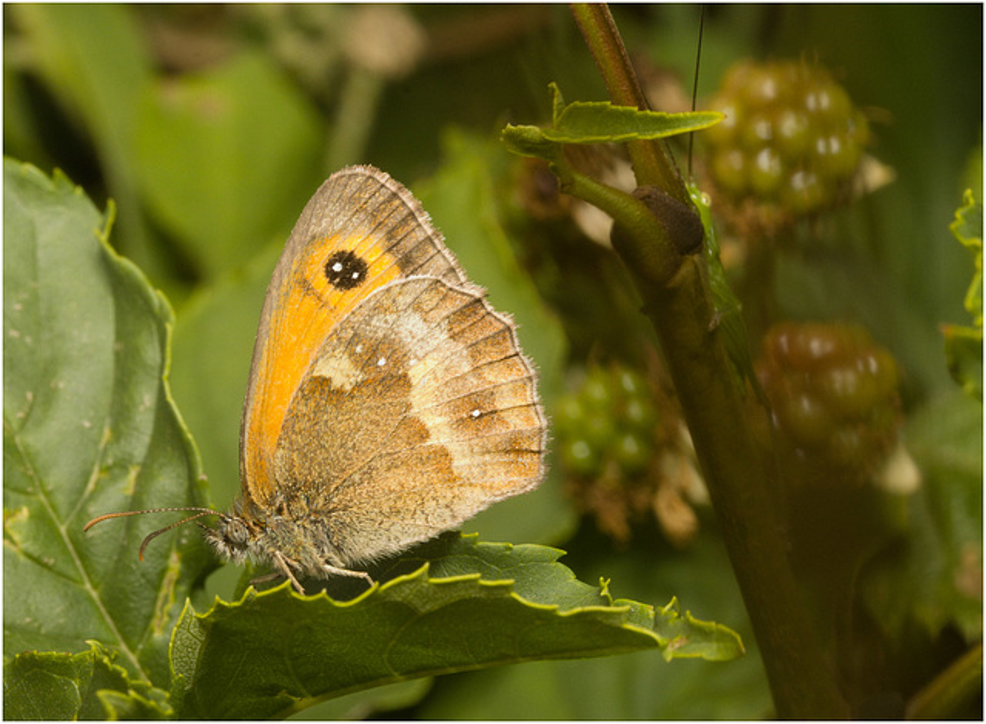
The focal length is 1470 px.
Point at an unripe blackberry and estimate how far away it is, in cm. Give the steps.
Location: (784, 137)
Opposite edges: (721, 87), (848, 187)
Size in the image = sqrt((848 - 721)**2 + (187 - 87)**2) = 162 px
Physical size ~ 1.1 cm
Distance from the camera = focal length * physical size / size in the image = 1470 * 1.1 / 162 = 10.0 cm
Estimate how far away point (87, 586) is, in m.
0.085
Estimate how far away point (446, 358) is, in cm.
8.8
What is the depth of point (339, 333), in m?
0.089
